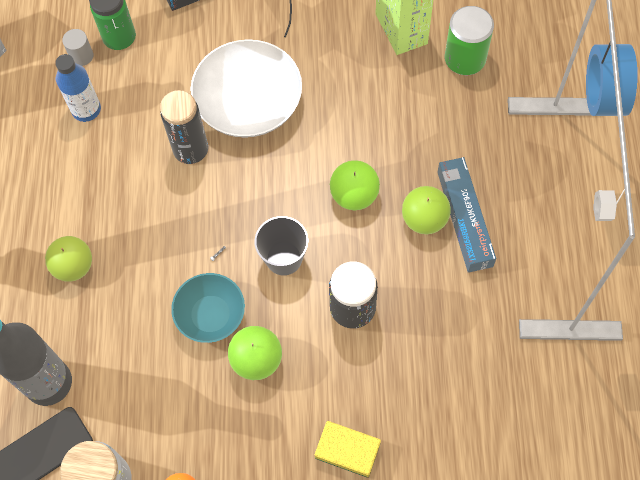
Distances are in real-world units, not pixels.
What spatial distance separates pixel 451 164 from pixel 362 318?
0.310m

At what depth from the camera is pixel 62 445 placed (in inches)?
62.30

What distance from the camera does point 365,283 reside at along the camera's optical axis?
1.556 meters

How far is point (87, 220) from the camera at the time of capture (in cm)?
173.6

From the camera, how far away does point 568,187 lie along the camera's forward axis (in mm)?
1739

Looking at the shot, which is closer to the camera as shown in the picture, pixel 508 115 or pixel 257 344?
pixel 257 344

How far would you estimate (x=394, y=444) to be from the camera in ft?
5.183

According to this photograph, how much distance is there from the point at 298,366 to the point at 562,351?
1.365ft

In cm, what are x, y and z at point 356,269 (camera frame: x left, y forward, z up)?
(-5.5, 156.5, -4.5)

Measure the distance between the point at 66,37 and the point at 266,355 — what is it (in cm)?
68.7

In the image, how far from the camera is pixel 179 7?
1.892 metres

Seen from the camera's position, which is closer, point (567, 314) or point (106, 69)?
point (567, 314)

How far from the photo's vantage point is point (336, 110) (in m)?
1.806

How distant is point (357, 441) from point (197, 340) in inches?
11.52

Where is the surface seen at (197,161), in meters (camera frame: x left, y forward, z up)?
(0.208, 1.764, 0.134)

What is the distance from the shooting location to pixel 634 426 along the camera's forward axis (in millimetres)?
1582

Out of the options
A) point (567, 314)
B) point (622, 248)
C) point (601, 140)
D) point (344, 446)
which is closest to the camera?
point (622, 248)

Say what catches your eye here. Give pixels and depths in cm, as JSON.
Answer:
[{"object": "can", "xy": [468, 40], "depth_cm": 172.8}]
